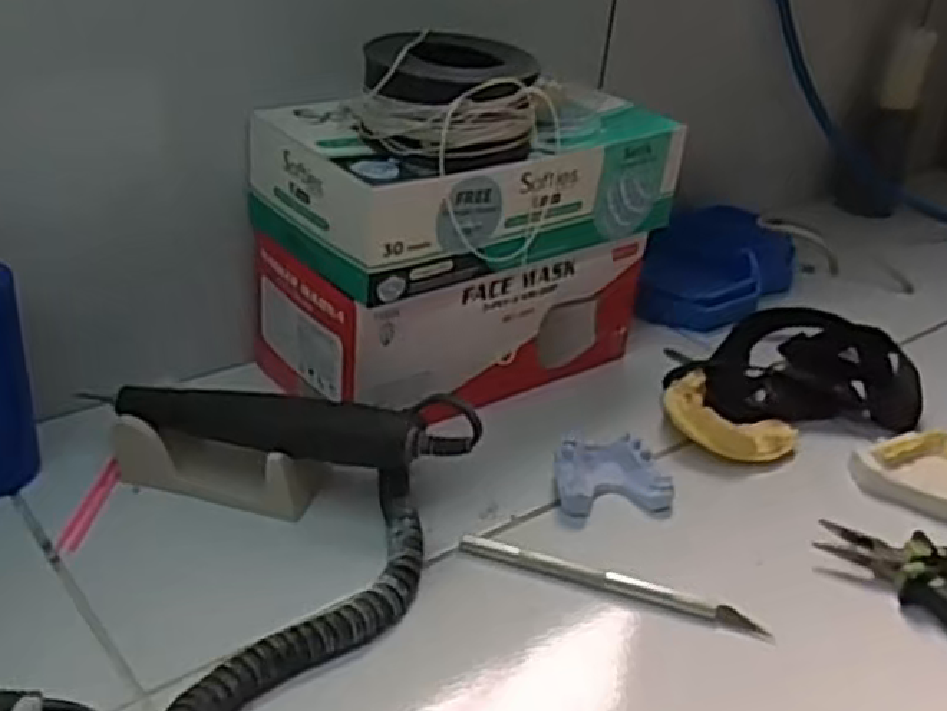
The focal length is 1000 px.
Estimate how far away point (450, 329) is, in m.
0.524
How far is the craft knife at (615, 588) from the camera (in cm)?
44.1
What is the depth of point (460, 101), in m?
0.451
